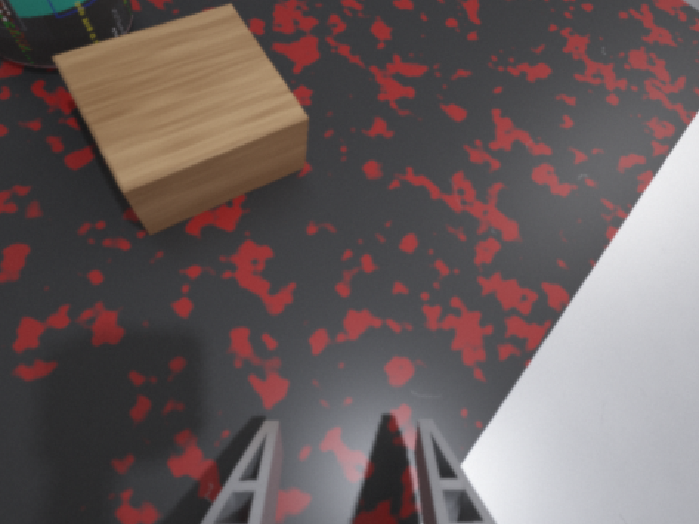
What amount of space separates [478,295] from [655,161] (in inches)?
4.15

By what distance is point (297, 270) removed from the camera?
149 mm

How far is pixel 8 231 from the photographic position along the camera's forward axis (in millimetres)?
141

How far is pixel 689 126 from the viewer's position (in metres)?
0.201

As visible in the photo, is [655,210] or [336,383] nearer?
[336,383]

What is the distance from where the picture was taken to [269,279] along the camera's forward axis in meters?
0.146

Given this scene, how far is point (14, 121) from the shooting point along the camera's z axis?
0.155 metres

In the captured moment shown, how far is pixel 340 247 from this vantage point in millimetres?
154

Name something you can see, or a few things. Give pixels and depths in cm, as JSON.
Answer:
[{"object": "block", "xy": [186, 114], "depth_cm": 13.2}]

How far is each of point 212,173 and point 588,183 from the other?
14.3cm

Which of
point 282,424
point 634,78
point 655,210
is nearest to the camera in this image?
point 282,424

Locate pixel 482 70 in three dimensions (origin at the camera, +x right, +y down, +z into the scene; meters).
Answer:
(0.057, -0.082, 0.194)

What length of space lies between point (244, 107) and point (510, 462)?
0.135 meters

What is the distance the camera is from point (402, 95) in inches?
7.18

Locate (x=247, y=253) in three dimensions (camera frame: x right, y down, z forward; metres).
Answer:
(-0.034, -0.003, 0.149)

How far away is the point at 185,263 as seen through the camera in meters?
0.144

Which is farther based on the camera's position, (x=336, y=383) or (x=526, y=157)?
(x=526, y=157)
